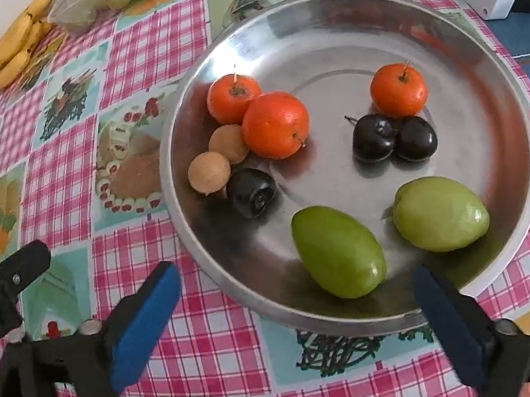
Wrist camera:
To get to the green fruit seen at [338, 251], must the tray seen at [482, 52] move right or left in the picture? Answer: left
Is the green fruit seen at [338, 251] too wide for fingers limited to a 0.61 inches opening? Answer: yep
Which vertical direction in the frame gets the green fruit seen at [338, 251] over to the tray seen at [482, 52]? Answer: up
